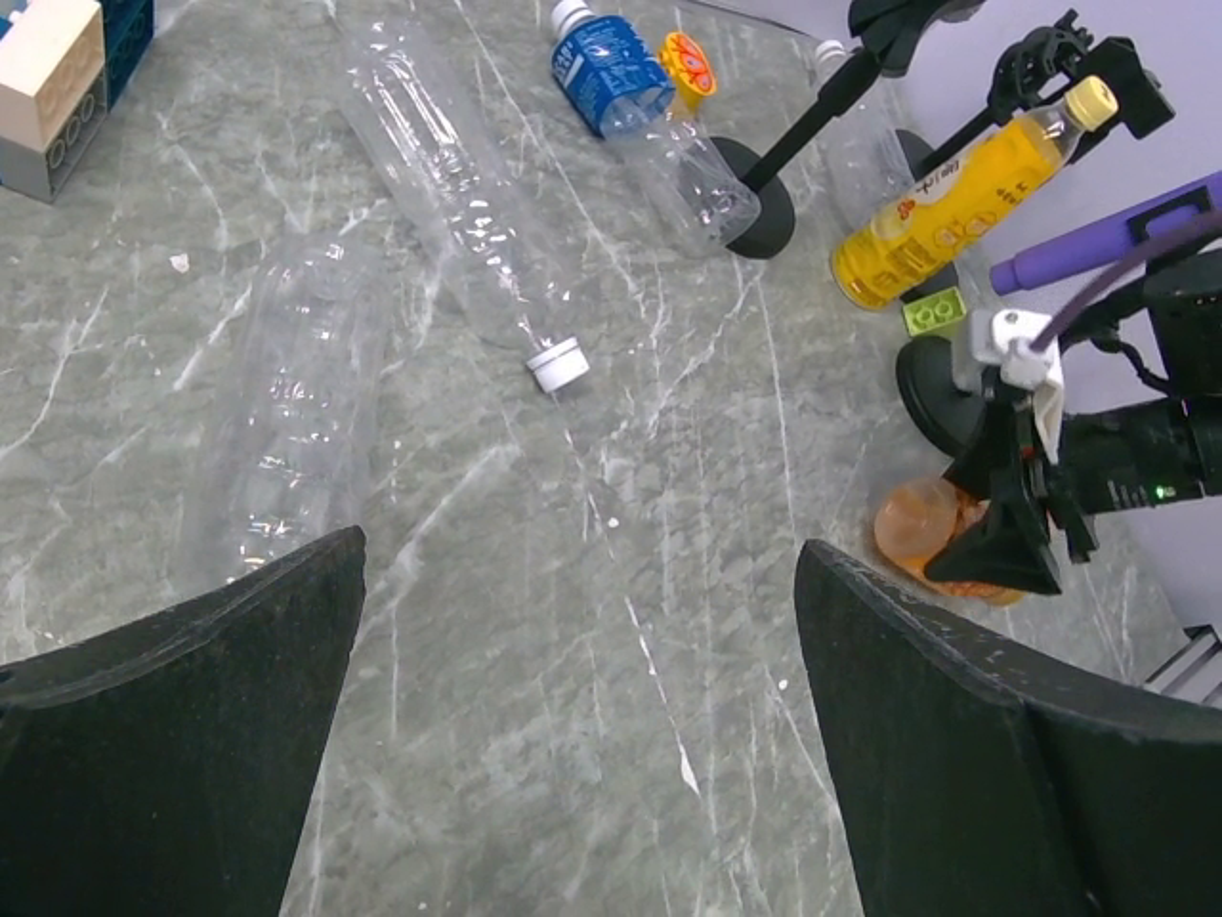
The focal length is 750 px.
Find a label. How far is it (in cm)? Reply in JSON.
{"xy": [604, 65], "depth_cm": 51.5}
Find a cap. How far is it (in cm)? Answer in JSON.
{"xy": [562, 363], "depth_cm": 42.0}
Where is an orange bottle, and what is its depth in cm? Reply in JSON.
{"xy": [927, 511], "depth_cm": 49.7}
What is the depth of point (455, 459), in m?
0.394
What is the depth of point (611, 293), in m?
0.497
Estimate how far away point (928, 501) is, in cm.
49.8
